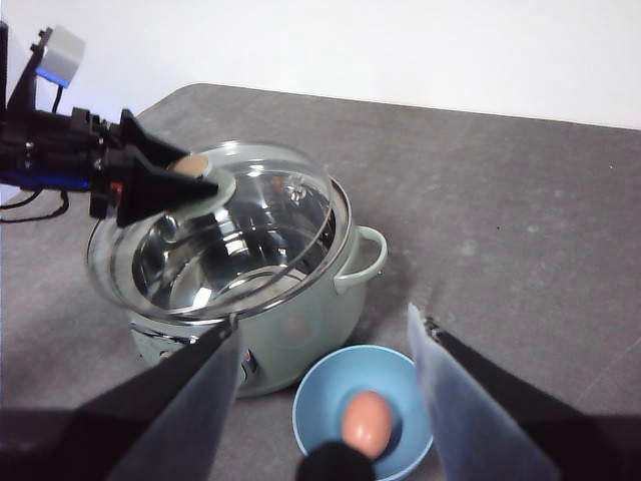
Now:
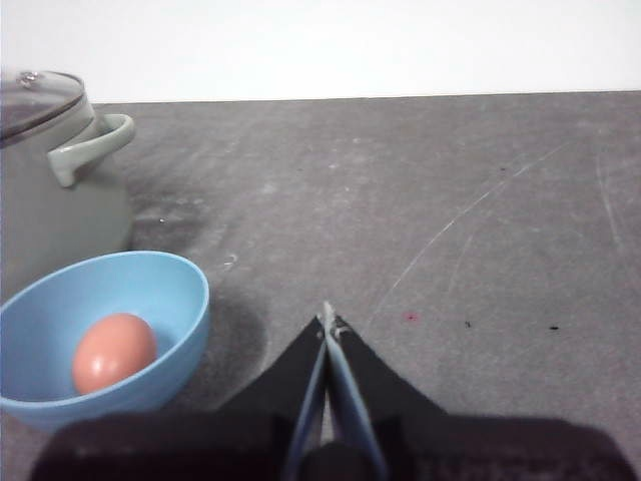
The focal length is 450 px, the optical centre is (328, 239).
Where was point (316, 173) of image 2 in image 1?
[514, 237]
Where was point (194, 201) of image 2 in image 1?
[404, 252]
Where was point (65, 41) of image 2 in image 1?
[292, 41]
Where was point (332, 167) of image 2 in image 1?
[530, 231]
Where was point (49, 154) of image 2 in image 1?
[334, 278]
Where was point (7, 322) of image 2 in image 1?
[305, 391]
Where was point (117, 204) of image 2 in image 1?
[362, 289]
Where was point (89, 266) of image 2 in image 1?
[350, 351]
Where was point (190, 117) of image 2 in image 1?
[395, 131]
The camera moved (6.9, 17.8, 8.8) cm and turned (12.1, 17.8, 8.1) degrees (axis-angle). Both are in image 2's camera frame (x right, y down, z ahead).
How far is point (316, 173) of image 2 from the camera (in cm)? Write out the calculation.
In image 1: (514, 237)
Lens distortion: small
Corrected for the turn = (514, 237) rotated by (-12.1, -17.8, -8.1) degrees = (371, 315)
Parallax in y = 315 - 173 = 142 px
Pixels from centre = 315 - 239 = 76 px
Depth = (focal length × move down - pixels from centre × move ahead) / parallax = (450 × 17.8 - 76 × 8.8) / 142 = (8010 - 668.8) / 142 = 7341.2 / 142 = 51.7 cm
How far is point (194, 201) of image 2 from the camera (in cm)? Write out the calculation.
In image 1: (404, 252)
Lens distortion: small
Corrected for the turn = (404, 252) rotated by (-12.1, -17.8, -8.1) degrees = (271, 348)
Parallax in y = 348 - 201 = 147 px
Pixels from centre = 348 - 239 = 109 px
Depth = (focal length × move down - pixels from centre × move ahead) / parallax = (450 × 17.8 - 109 × 8.8) / 147 = (8010 - 959.2) / 147 = 7050.8 / 147 = 48.0 cm
